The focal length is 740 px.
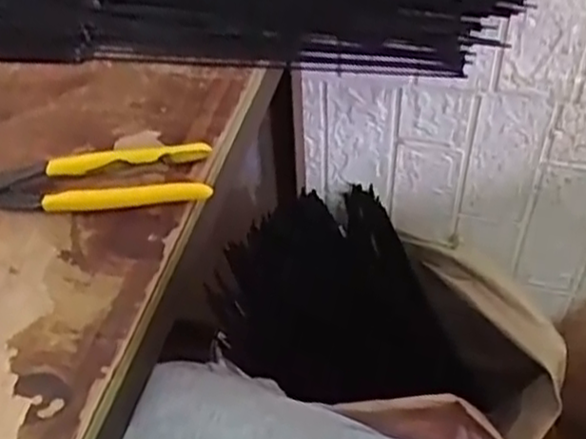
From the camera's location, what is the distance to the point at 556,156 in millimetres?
720

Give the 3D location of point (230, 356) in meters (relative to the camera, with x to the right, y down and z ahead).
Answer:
(-0.064, 0.141, 0.756)

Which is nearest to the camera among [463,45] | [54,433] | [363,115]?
[54,433]

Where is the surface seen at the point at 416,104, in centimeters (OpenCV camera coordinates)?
(11.8, -10.9, 71.1)

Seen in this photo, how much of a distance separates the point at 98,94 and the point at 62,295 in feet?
0.620

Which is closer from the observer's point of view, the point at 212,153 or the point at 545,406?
the point at 212,153

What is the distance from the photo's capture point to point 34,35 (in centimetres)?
59.3

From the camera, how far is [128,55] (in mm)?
586

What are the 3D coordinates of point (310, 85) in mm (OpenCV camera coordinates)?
(17, -131, 735)

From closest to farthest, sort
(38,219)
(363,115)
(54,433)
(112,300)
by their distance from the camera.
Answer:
1. (54,433)
2. (112,300)
3. (38,219)
4. (363,115)

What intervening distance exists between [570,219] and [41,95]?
53.0 centimetres

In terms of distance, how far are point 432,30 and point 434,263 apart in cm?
33.0

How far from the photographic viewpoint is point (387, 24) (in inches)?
23.78

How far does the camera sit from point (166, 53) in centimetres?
58.5

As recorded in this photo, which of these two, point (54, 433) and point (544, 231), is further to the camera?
point (544, 231)

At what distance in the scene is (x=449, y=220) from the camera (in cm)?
80.7

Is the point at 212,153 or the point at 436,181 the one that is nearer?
the point at 212,153

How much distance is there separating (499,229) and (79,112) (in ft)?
1.514

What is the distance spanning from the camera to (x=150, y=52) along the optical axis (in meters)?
0.586

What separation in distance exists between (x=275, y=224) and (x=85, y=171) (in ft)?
1.056

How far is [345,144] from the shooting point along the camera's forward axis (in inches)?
30.44

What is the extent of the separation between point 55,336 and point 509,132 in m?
0.471

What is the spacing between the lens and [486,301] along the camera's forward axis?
770 millimetres
